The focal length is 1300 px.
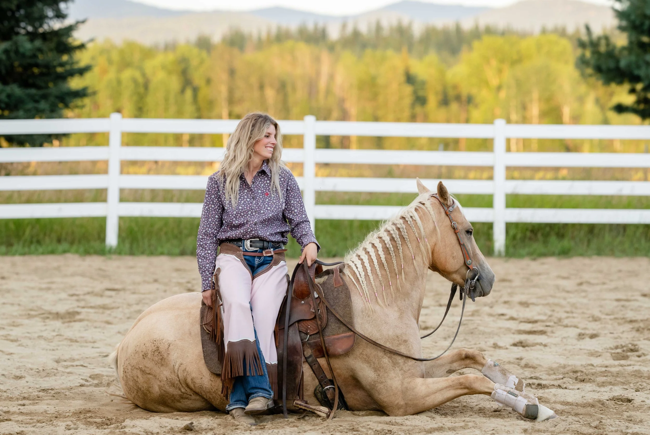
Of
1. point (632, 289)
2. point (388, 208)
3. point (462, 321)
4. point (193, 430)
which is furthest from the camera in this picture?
point (388, 208)

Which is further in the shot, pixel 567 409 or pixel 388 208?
pixel 388 208

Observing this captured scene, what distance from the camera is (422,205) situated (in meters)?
7.20

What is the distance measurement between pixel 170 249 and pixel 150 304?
6175 millimetres

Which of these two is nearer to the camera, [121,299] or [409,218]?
[409,218]

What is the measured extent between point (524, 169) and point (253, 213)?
4477 cm

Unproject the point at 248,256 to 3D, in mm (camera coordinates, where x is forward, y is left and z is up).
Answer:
(6969, 407, -207)

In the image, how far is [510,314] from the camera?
12.3 metres

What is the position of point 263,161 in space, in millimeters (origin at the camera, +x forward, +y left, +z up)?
(7242, 340, 309)

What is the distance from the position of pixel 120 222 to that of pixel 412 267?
1321 centimetres

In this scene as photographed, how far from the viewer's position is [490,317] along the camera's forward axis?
12070mm

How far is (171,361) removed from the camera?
22.7 feet

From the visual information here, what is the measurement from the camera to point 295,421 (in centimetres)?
668

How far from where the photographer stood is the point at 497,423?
20.9 ft

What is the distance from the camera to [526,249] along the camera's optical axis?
1872cm

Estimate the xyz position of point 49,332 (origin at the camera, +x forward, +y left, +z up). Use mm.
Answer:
(10672, 2261, -941)

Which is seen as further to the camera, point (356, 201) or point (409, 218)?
point (356, 201)

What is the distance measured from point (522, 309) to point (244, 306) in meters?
6.68

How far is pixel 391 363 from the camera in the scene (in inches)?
263

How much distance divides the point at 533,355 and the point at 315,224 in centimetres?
1042

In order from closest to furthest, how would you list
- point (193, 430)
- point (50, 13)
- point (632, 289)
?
point (193, 430) → point (632, 289) → point (50, 13)

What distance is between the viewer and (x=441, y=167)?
3897 cm

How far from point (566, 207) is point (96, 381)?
42.0ft
